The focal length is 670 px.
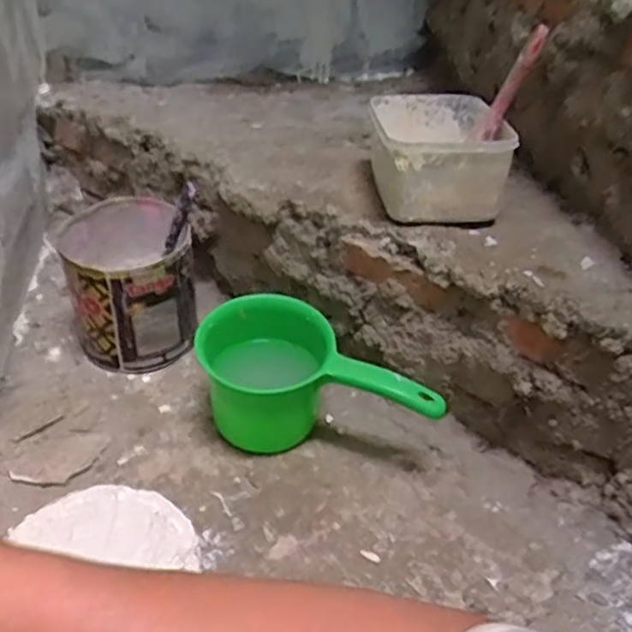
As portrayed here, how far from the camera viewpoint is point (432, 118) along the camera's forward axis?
2.577 ft

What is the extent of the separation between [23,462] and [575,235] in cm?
60.1

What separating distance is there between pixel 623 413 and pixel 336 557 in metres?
0.284

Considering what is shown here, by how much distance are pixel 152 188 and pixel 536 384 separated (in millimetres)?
544

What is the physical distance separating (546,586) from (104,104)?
81.6 cm

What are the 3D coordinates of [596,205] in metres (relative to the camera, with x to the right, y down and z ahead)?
(0.279, -0.110, 0.667)

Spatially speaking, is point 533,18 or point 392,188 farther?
point 533,18

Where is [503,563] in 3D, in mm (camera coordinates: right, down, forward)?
(171, 226, 612)

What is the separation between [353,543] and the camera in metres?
0.620

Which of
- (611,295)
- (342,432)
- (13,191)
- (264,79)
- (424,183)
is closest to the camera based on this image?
(611,295)

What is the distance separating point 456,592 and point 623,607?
5.70 inches

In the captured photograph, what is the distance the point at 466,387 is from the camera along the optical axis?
67.8 cm

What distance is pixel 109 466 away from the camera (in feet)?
2.254

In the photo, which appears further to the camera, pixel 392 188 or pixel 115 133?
pixel 115 133

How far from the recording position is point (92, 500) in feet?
2.085

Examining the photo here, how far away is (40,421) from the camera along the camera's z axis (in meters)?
0.719

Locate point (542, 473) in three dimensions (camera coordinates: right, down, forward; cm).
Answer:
(22.6, 15.7, 66.9)

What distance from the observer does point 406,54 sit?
3.530ft

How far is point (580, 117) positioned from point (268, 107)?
0.465 m

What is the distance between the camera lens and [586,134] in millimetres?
657

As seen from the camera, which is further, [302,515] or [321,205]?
[321,205]

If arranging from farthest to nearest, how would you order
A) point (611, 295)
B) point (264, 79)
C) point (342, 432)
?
point (264, 79) → point (342, 432) → point (611, 295)

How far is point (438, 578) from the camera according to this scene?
0.597 m
